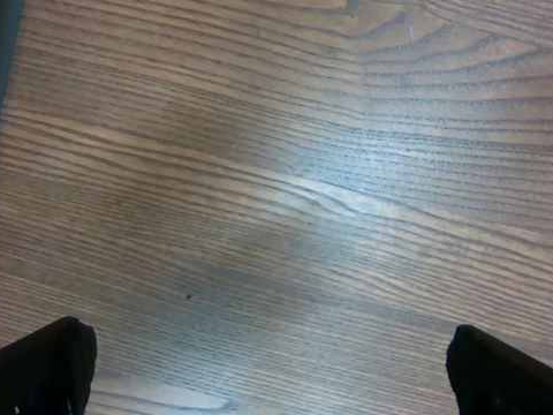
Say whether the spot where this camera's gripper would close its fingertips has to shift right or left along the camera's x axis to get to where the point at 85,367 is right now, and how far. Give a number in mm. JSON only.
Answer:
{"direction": "left", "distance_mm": 48}

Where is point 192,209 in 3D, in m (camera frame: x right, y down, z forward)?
(-0.057, 0.001, 0.253)

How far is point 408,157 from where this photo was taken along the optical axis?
0.253 meters

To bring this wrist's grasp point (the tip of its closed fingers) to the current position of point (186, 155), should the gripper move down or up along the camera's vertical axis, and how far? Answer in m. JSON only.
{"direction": "up", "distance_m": 0.069}

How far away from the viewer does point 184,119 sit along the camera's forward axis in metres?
0.248

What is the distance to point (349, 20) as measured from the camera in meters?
0.246

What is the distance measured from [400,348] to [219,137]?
0.192 metres

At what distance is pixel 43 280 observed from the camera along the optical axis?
254 mm

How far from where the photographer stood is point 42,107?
0.246 m

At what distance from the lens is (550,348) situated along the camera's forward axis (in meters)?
0.265

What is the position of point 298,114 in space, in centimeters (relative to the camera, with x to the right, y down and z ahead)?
(1.5, -6.2, 25.0)

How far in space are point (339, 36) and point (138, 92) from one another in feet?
0.452

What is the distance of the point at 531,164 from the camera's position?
0.255m

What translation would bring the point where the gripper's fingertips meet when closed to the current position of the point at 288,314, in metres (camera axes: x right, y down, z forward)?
(0.011, 0.040, 0.164)

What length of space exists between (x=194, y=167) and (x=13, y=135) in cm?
12.5

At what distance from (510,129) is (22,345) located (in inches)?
11.31

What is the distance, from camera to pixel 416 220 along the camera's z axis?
256mm

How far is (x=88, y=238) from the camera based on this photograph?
0.828 feet

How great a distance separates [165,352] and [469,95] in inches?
10.69

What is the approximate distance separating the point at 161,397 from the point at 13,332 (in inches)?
4.48

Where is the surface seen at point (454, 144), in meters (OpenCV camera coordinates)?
(0.120, -0.042, 0.253)

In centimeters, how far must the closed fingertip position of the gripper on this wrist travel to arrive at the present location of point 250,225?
16.1
